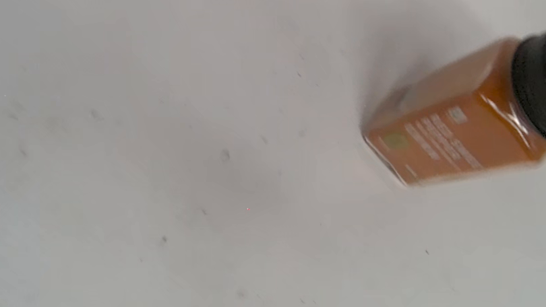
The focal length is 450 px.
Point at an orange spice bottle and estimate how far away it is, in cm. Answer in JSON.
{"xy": [527, 96], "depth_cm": 17.2}
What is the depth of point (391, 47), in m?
0.28
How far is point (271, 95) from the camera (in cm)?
24.4
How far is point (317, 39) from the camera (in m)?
0.27
